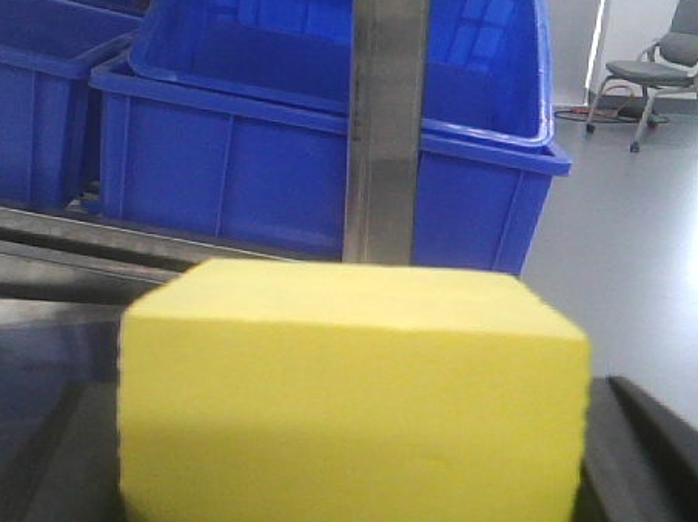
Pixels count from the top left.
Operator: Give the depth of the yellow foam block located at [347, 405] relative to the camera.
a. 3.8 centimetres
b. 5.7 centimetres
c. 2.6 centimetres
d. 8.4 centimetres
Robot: d.
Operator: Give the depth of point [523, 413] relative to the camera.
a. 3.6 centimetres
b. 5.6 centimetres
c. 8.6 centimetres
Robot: c.
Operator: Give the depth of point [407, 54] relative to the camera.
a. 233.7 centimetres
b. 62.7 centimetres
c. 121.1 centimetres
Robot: b.
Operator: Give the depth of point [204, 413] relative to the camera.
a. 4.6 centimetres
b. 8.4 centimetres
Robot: b.
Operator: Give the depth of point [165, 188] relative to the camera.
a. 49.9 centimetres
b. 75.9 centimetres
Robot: b.
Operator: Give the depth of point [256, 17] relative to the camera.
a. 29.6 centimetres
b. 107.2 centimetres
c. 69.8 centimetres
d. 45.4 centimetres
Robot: b.
